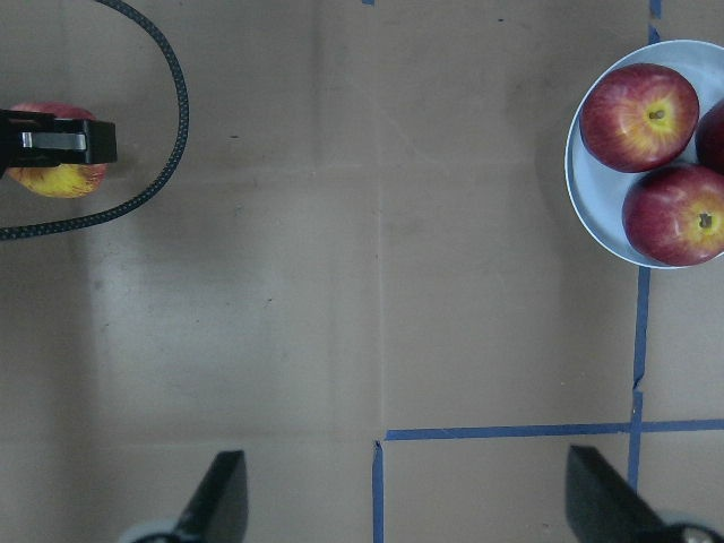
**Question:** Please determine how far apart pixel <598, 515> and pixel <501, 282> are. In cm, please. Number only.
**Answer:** 34.4

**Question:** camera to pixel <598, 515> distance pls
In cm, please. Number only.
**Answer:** 12.5

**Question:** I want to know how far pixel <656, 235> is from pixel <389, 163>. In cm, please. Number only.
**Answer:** 21.6

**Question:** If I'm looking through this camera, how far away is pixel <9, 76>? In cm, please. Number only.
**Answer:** 43.0

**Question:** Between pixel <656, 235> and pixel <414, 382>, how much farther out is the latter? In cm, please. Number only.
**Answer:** 7.1

